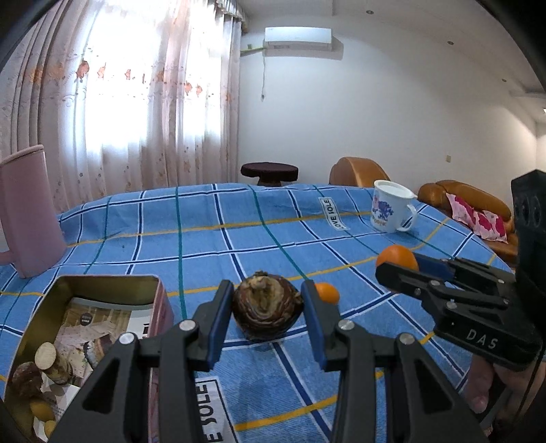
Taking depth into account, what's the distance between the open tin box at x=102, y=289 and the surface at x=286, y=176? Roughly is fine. That's roughly 198 cm.
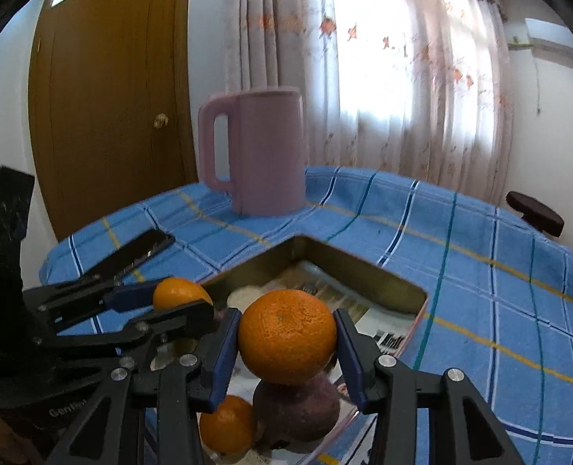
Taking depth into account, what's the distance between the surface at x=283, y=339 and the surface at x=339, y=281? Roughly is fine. That's roughly 16 cm.
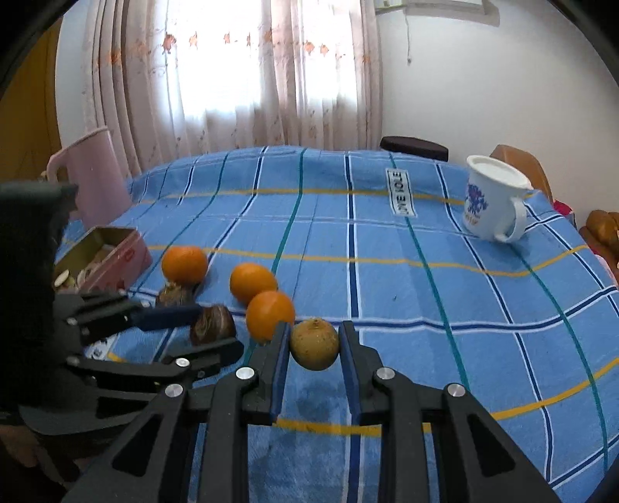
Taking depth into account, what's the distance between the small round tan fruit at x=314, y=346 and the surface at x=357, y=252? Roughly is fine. That's roughly 15 cm.
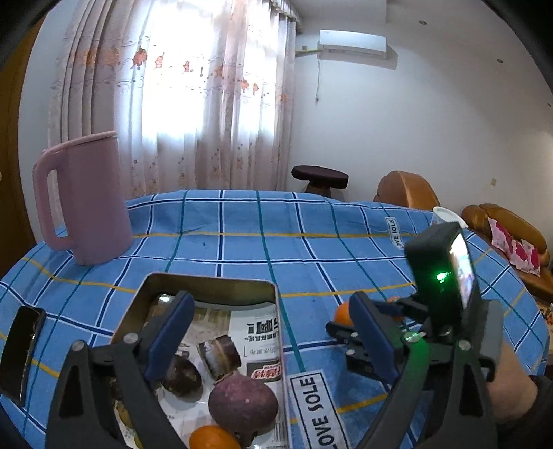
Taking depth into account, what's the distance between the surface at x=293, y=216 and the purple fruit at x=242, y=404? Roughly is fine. That's roughly 36 cm.
